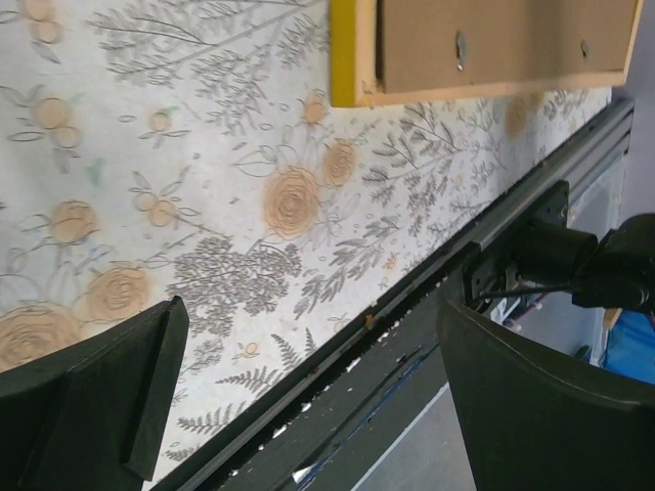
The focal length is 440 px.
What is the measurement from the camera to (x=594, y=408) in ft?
0.217

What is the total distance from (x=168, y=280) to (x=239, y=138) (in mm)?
81

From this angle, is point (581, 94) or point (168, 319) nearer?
point (168, 319)

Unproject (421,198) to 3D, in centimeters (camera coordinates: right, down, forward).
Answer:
(7.2, -3.6, 34.0)

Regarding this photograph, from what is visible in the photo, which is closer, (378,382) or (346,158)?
(346,158)

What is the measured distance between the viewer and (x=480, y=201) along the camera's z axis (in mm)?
401

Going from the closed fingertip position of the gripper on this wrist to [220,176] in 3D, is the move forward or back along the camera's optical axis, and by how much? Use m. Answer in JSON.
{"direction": "forward", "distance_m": 0.074}

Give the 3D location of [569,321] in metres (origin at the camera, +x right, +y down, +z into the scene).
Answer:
(0.357, 0.113, 0.652)

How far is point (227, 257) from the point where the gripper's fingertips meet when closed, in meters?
0.102

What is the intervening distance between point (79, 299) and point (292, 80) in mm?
152

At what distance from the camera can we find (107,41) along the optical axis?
0.571 feet

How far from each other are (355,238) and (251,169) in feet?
0.323

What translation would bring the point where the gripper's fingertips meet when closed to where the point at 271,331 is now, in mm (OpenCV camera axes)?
(-29, 33, 123)

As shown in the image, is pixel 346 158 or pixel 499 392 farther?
pixel 346 158

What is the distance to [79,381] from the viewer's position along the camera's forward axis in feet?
0.267

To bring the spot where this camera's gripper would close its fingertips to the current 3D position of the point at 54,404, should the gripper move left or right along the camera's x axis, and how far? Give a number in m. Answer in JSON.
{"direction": "left", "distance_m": 0.041}

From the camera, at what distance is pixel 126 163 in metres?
0.190

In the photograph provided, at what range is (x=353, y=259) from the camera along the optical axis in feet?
1.004

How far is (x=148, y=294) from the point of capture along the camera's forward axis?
0.697ft

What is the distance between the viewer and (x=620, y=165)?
630 millimetres

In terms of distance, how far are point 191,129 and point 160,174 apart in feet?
0.086

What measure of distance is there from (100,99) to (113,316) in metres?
0.097

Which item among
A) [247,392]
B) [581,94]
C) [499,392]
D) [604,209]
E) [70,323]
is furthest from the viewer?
[604,209]

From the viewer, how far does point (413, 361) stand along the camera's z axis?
396 millimetres

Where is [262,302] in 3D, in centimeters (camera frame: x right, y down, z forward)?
(-3.9, 3.4, 26.2)

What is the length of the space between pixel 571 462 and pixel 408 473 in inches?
16.49

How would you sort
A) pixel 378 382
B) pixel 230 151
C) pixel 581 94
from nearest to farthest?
pixel 230 151 < pixel 378 382 < pixel 581 94
